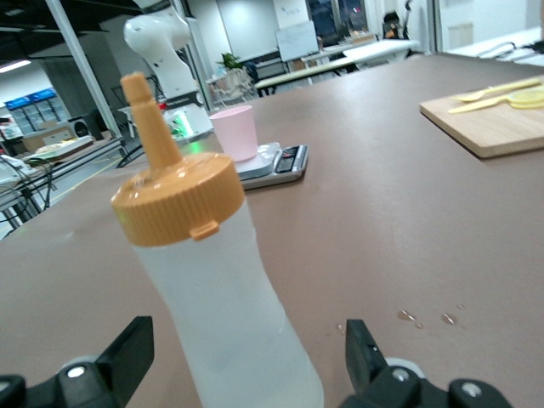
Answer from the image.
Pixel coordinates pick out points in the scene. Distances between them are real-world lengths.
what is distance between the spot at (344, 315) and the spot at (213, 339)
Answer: About 14.3 cm apart.
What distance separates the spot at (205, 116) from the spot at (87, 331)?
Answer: Straight line: 94.4 cm.
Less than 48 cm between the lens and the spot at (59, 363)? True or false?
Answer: true
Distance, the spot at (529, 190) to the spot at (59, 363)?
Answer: Looks like 48.1 cm.
